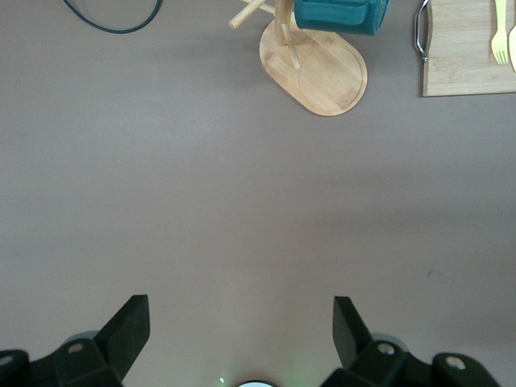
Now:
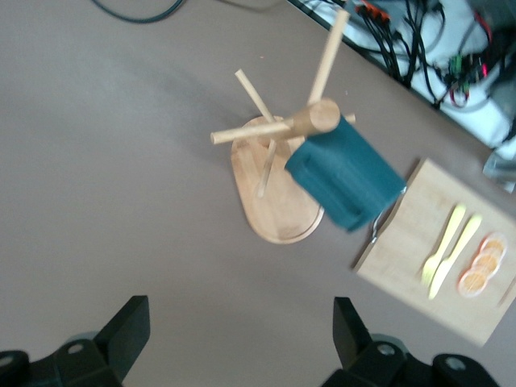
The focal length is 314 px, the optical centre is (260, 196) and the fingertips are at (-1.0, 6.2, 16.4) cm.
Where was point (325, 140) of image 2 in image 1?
out of view
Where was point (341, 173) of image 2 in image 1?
out of view
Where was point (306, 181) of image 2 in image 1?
[310, 10]
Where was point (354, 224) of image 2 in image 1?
[364, 18]
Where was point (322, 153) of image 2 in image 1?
out of view
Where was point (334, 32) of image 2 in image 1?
out of view
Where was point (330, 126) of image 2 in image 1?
out of view
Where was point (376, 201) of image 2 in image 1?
out of view
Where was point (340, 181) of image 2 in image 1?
out of view
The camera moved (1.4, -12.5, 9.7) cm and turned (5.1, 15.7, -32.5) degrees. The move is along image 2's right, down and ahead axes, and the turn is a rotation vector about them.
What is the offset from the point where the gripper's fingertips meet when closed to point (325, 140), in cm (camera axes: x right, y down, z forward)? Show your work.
Match in image 1: out of view, so can't triangulate
Estimated depth ≈ 29.3 cm
Right of the camera = (x − centre x) × depth / focal length = (325 − 260) × 29.3 / 314 = 6.1 cm
Down from the camera = (y − centre y) × depth / focal length = (140 − 196) × 29.3 / 314 = -5.2 cm
From the fingertips = (right, down, depth) − fingertips = (6.1, -5.2, 29.3) − (-1.0, 6.2, 16.4) = (7.1, -11.4, 12.9) cm
Between the fingers? no
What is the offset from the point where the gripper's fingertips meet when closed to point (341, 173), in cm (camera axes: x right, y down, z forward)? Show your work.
Match in image 1: out of view, so can't triangulate
Estimated depth ≈ 28.8 cm
Right of the camera = (x − centre x) × depth / focal length = (341 − 260) × 28.8 / 314 = 7.4 cm
Down from the camera = (y − centre y) × depth / focal length = (173 − 196) × 28.8 / 314 = -2.1 cm
From the fingertips = (right, down, depth) − fingertips = (7.4, -2.1, 28.8) − (-1.0, 6.2, 16.4) = (8.4, -8.3, 12.4) cm
Between the fingers? no
